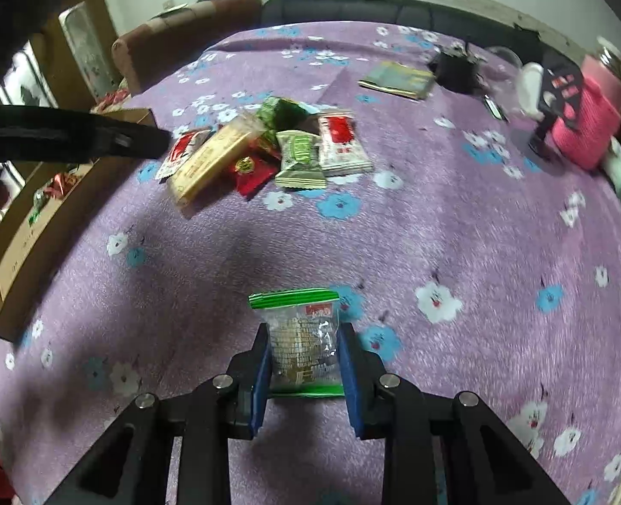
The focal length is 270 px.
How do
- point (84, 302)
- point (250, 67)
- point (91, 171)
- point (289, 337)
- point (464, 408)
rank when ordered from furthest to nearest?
1. point (250, 67)
2. point (91, 171)
3. point (84, 302)
4. point (289, 337)
5. point (464, 408)

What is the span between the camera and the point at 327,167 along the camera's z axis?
0.604 ft

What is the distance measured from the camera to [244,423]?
2.45 inches

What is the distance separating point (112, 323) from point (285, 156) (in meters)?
0.172

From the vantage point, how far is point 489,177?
17.7 cm

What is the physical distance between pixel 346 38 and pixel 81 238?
48.5 centimetres

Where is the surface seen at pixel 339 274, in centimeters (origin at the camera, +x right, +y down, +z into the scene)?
(1.6, 1.2, 14.5)

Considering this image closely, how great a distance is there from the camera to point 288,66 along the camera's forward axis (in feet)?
1.109

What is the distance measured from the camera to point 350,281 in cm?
14.2

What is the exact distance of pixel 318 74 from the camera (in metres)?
0.306

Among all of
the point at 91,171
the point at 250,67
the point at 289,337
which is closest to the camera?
the point at 289,337

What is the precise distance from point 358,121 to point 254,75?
0.213m

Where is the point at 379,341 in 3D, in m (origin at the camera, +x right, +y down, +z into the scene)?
(0.034, 0.044, 0.123)

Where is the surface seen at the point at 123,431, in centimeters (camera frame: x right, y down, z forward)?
(-5.2, 4.9, 4.7)

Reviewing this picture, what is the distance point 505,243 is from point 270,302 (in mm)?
154

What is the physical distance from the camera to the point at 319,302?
11.4 cm

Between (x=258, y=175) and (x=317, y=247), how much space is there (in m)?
0.071

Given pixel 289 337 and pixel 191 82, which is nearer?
pixel 289 337

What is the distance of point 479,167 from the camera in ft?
0.602

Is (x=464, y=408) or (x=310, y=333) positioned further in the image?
(x=310, y=333)

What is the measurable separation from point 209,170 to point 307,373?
0.146 metres

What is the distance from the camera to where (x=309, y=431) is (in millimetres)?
102

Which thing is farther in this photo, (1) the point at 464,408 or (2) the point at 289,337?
(2) the point at 289,337
